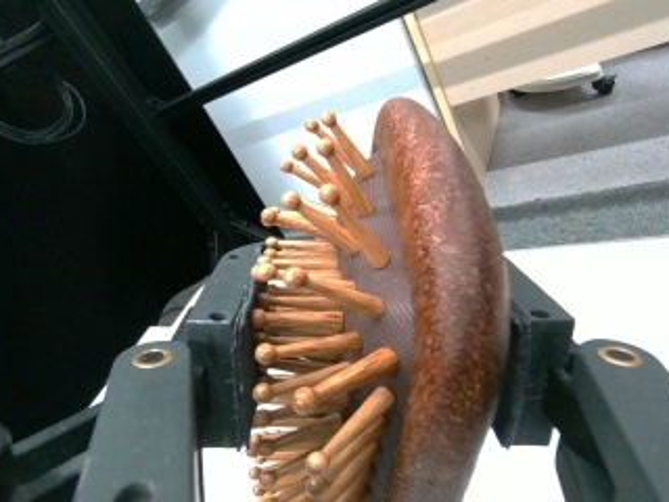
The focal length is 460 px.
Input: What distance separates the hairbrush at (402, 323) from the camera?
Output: Around 7.7cm.
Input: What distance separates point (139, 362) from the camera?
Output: Around 7.0cm.
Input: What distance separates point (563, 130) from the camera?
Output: Around 151.7cm.
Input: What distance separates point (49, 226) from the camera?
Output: Around 120.8cm.
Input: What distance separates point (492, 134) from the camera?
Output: Around 165.1cm.
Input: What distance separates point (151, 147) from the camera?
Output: Around 134.2cm.
